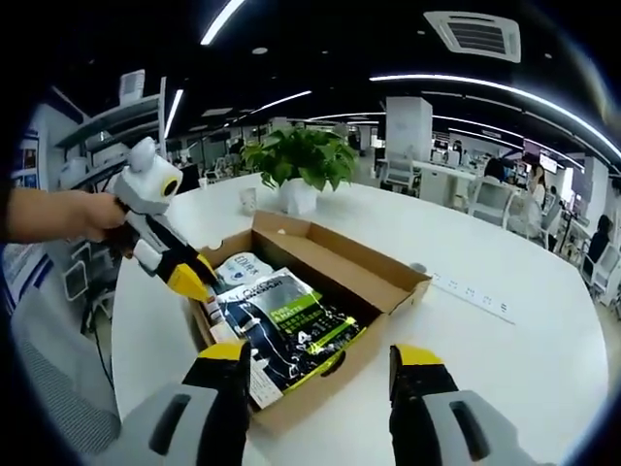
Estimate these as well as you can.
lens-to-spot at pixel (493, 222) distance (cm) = 153.7
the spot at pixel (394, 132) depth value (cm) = 430.7
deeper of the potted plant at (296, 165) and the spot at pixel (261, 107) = spot at pixel (261, 107)
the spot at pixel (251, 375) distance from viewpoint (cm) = 15.2
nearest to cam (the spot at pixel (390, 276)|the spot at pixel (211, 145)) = spot at pixel (390, 276)
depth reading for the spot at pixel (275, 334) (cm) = 19.5
